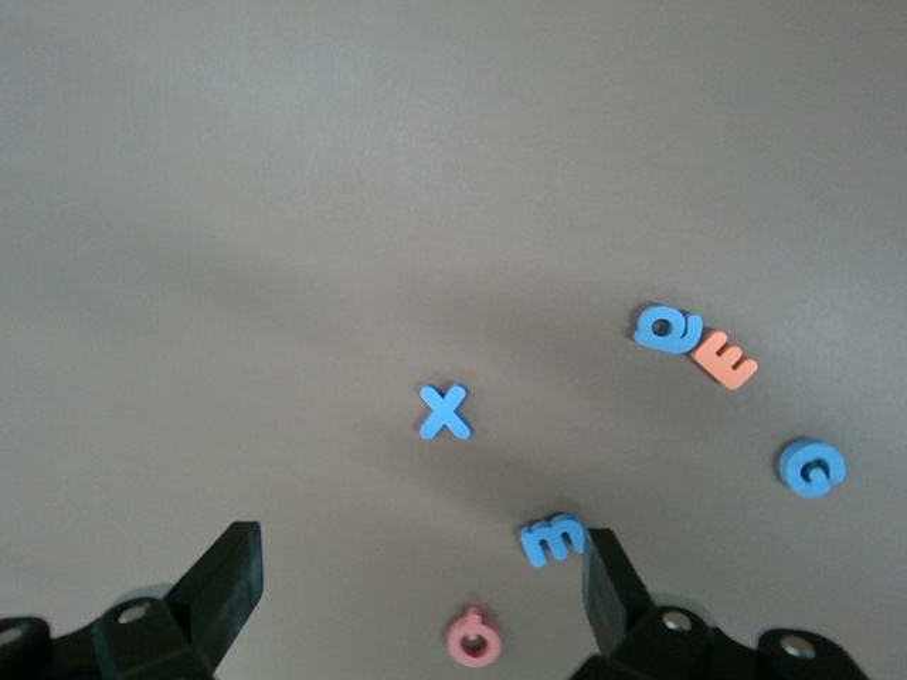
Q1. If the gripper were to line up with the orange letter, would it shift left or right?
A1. right

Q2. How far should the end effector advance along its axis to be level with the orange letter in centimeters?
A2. about 13.9cm

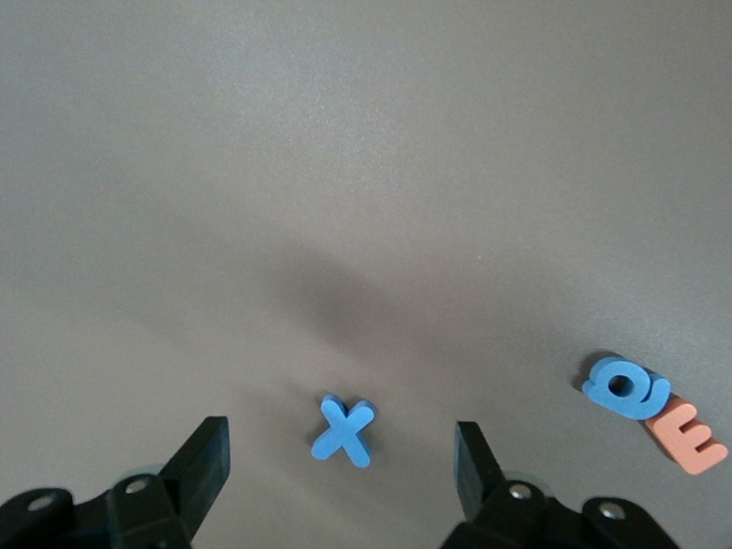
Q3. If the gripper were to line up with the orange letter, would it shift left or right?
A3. right

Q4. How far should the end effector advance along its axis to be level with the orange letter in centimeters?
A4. about 3.5cm

